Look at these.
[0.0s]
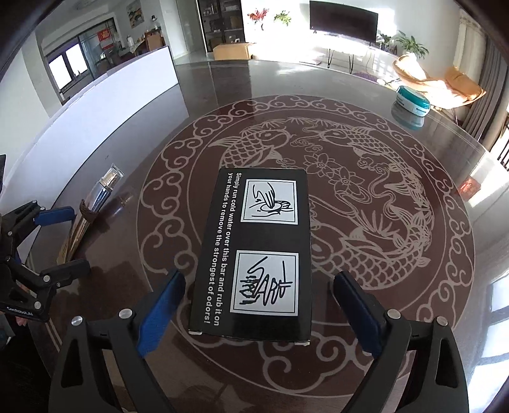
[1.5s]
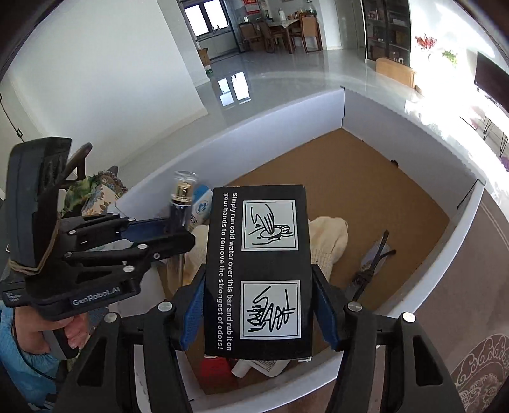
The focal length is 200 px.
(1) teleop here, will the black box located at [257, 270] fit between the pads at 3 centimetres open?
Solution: No
